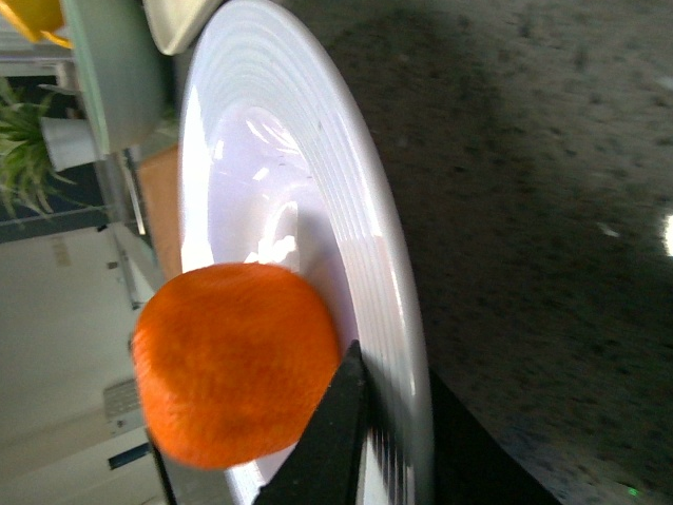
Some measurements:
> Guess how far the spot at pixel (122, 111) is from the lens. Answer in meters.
0.300 meters
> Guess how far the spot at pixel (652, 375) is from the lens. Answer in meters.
0.075 meters
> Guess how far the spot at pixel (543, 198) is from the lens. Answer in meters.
0.085 meters
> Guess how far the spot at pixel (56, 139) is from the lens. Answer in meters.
1.397 meters
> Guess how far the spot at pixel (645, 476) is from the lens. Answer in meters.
0.080 meters
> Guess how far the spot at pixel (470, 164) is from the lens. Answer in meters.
0.099 meters
